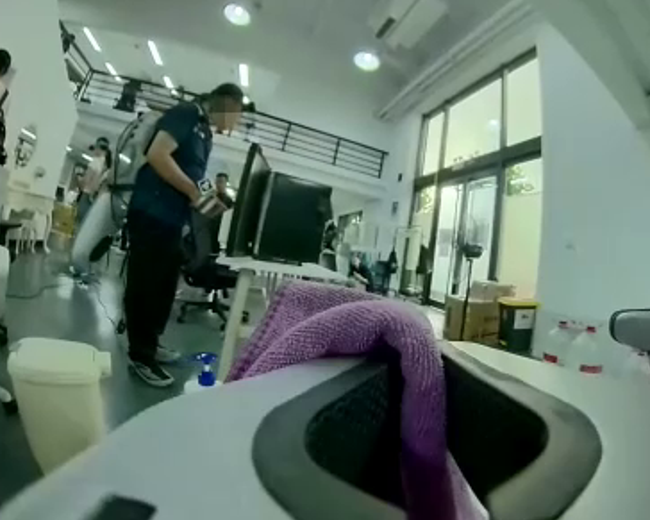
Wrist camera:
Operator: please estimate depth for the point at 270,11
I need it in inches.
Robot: 191.1 inches
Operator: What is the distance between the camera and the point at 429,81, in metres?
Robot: 4.640 metres
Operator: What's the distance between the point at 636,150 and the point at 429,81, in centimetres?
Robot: 450.5 centimetres
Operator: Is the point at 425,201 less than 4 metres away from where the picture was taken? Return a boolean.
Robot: false
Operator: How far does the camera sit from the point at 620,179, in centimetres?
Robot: 146.5 centimetres
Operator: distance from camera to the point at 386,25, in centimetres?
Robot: 348.6 centimetres
